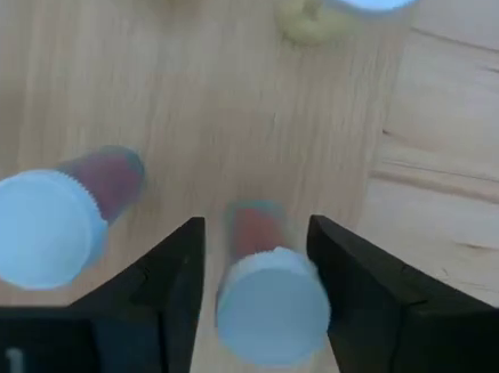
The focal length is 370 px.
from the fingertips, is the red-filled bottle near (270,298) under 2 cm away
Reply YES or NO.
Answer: NO
